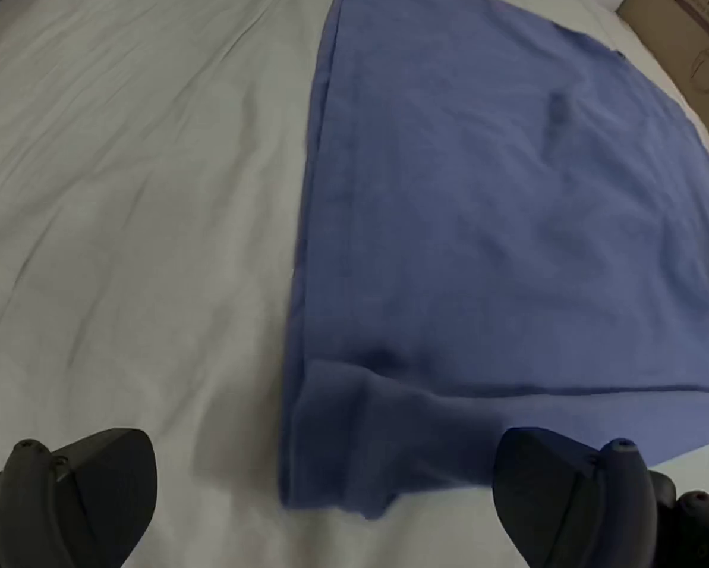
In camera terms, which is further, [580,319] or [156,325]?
[580,319]

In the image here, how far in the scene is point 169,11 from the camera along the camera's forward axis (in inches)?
7.36

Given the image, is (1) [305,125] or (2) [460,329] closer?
(2) [460,329]

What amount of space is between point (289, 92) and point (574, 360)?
0.211 m

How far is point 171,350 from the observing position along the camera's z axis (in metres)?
0.116

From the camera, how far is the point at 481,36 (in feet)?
0.797

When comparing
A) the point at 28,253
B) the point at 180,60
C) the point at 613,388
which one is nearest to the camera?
the point at 28,253

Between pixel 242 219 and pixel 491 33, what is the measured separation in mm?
304

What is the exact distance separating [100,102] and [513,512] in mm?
276

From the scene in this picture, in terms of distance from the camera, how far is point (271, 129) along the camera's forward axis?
0.159 metres

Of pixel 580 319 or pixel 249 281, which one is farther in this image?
pixel 580 319

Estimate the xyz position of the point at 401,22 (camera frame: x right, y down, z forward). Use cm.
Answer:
(4.3, -21.2, 22.2)

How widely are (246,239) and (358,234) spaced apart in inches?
1.92

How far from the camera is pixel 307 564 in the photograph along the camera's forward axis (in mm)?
99

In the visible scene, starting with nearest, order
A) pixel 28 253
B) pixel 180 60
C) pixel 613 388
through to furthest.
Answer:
1. pixel 28 253
2. pixel 613 388
3. pixel 180 60

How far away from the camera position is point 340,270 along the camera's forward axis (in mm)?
141

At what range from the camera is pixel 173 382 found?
11.3cm

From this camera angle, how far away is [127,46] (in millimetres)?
167

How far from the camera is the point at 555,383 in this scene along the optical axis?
0.142 metres

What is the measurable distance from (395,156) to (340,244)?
61 mm

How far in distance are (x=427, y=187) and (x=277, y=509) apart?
6.26 inches

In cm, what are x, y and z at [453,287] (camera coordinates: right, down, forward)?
(4.5, 0.2, 14.9)

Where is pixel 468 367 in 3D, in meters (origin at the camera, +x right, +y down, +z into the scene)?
(0.049, 0.035, 0.137)
